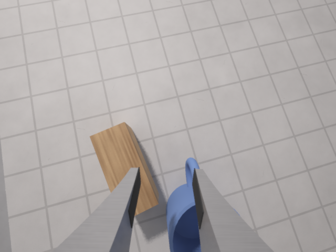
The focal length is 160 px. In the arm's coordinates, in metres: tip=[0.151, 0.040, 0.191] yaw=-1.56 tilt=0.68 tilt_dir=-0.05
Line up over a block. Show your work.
Block: at (120, 159)
Where the gripper would land if lowered vertically: (162, 164)
Offset right in the picture: about -0.048 m
Offset up in the picture: about 0.008 m
Picture right, in the arm's axes = (cos(yaw), sin(yaw)) = (cos(-1.56), sin(-1.56)) = (0.011, -1.000)
Picture up, in the arm's axes = (-sin(yaw), cos(yaw)) = (1.000, 0.011)
Move = offset right * picture right + offset up * picture up = -0.048 * (0.011, -1.000) + 0.008 * (1.000, 0.011) = (0.007, 0.048) m
Goal = tip + move = (0.151, 0.040) + (0.007, 0.048) = (0.158, 0.088) m
Distance to move = sqrt(0.007^2 + 0.048^2) = 0.049 m
Lined up before the move (within 0.02 m)? 0.049 >= 0.02, so no
